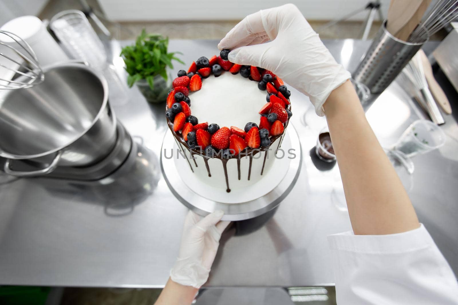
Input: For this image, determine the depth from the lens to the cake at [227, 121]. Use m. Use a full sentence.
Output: Looking through the camera, the cake at [227, 121] is about 0.422 meters away.
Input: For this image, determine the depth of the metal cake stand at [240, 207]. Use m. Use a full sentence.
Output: Looking through the camera, the metal cake stand at [240, 207] is about 0.496 meters away.
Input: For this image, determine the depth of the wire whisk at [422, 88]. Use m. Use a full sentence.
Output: Looking through the camera, the wire whisk at [422, 88] is about 0.634 meters away.
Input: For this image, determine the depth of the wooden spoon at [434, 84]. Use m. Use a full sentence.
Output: Looking through the camera, the wooden spoon at [434, 84] is about 0.640 meters away.
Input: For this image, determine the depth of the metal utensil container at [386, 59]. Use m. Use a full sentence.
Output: Looking through the camera, the metal utensil container at [386, 59] is about 0.582 meters away.
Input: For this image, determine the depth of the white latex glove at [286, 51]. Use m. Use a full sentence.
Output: Looking through the camera, the white latex glove at [286, 51] is about 0.436 meters away.
